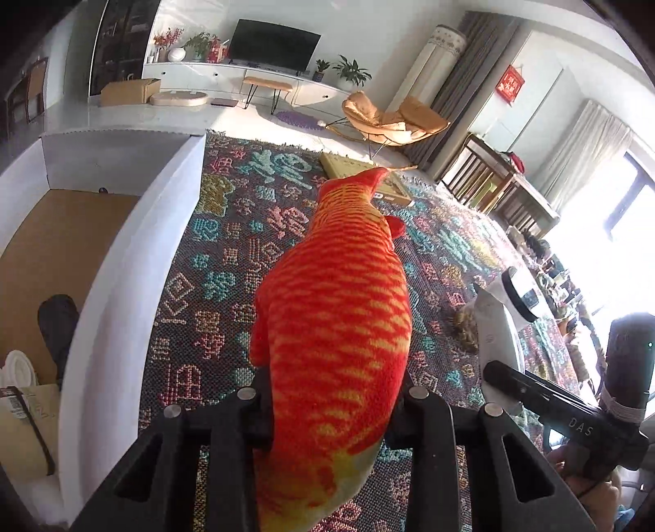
distance from camera to the patterned cloth @ (229,261) (inches): 10.4
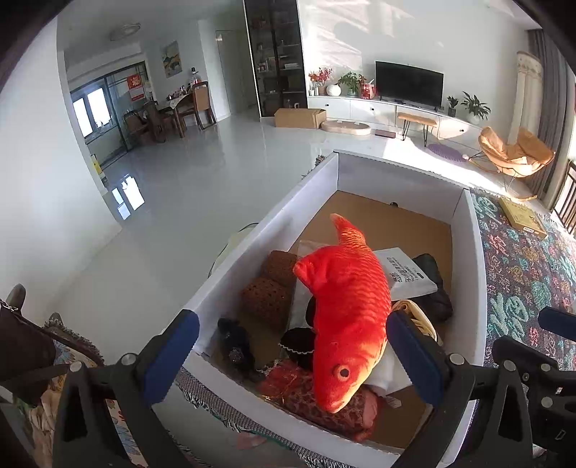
distance from camera to the white cardboard box @ (259,259) (inches): 11.7
